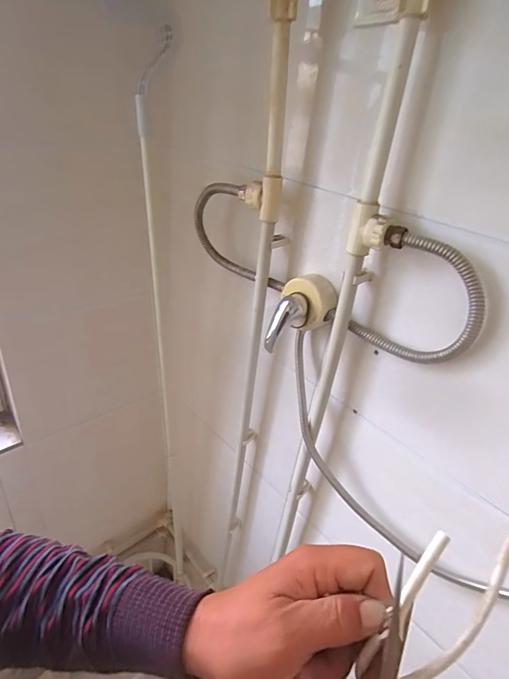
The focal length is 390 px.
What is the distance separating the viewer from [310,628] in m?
0.226

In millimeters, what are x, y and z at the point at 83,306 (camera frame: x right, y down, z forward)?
(-375, -72, 858)

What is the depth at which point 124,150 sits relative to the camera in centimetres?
72.8

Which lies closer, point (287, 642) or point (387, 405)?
point (287, 642)

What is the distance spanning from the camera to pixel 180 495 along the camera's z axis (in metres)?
1.089

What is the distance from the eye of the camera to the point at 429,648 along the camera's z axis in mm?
624

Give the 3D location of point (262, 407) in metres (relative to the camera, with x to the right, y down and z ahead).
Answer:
(0.016, 0.138, 0.790)

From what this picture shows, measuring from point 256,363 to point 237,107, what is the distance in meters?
0.436

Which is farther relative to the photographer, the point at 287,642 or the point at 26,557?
the point at 26,557

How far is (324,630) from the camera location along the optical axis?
0.227 meters

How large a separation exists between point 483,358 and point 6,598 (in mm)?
519

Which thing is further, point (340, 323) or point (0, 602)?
point (340, 323)

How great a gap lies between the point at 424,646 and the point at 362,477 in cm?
29.2

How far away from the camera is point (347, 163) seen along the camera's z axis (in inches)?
51.13

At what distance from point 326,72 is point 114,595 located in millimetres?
664

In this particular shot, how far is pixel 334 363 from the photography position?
0.578 m

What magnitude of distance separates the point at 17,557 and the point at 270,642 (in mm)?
222

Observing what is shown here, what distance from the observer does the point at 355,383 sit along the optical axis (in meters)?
0.599

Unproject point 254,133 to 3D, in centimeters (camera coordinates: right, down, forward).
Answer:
(0.0, -37.4, 70.9)

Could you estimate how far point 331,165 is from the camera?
1.314 m

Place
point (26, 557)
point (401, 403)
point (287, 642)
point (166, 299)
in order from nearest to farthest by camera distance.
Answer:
point (287, 642) → point (26, 557) → point (401, 403) → point (166, 299)

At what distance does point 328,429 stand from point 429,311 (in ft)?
0.870

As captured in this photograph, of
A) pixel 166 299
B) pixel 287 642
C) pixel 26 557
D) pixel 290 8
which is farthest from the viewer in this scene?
pixel 166 299
